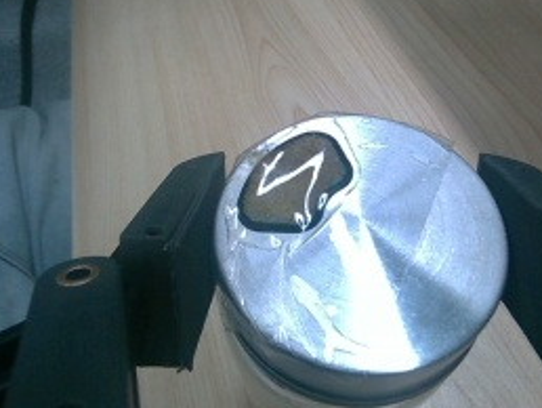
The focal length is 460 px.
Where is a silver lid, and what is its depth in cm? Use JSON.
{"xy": [362, 236], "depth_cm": 8.2}
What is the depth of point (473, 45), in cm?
44.3
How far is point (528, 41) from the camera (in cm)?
44.3
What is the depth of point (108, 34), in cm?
47.0
